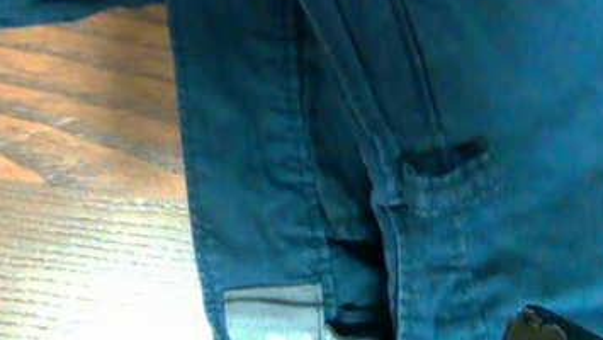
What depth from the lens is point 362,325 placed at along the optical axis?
19.4cm

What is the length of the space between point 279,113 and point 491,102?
7.6 centimetres

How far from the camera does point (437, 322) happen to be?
0.20m

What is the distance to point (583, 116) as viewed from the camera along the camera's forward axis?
0.21 metres

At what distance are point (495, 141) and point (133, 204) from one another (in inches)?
5.15

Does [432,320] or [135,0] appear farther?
[432,320]

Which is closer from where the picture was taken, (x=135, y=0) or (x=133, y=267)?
(x=135, y=0)

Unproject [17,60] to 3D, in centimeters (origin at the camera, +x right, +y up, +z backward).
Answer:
(-10.1, 3.9, -18.5)

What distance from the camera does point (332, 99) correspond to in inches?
7.30

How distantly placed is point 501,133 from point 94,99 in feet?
0.48

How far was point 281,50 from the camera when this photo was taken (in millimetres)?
181

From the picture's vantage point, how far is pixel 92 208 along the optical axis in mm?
192

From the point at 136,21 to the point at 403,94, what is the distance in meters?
0.10

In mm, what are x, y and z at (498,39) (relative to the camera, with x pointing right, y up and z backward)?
(68, 45, -197)

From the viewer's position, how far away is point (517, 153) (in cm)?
20.5

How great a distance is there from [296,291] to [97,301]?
2.84 inches

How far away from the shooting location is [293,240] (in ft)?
0.61

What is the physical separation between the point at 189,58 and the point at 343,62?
0.164 feet

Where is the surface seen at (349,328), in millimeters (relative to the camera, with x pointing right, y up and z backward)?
(15, -54, -193)

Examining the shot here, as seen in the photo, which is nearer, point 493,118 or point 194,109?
point 194,109

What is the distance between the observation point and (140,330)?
0.20 metres
